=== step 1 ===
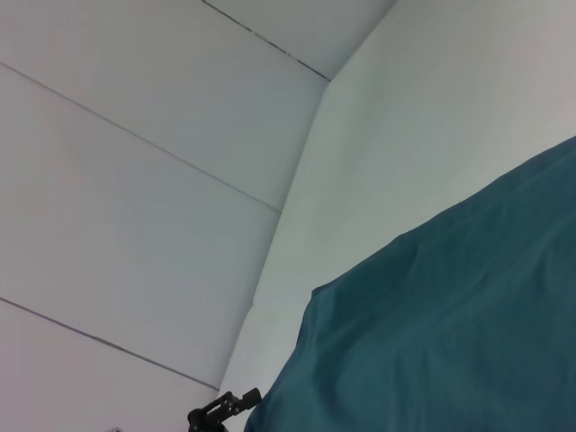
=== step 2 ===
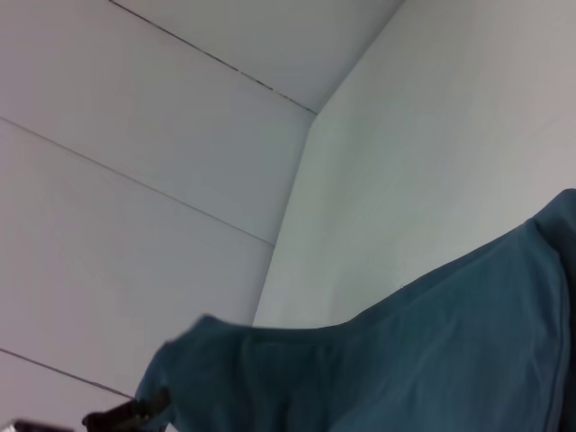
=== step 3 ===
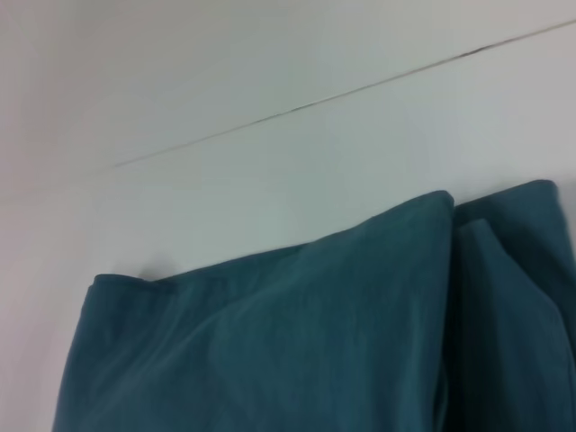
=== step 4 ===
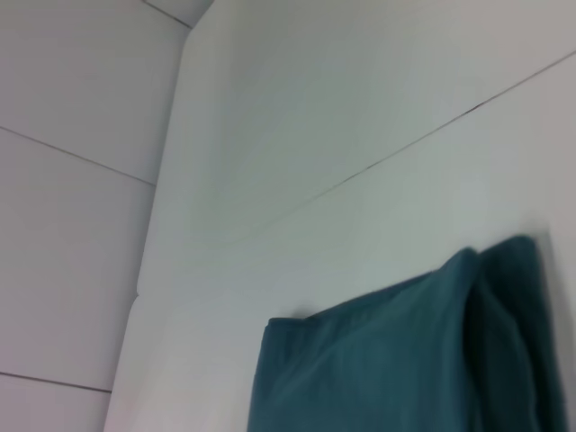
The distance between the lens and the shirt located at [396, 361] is 37.6 cm.
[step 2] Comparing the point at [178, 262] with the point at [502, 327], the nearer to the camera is the point at [502, 327].
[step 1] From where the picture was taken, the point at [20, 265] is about 92.4 cm away.
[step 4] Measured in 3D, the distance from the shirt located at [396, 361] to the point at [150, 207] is 77.5 cm.
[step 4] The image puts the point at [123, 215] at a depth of 102.1 cm.
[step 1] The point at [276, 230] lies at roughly 112.6 cm from the camera.
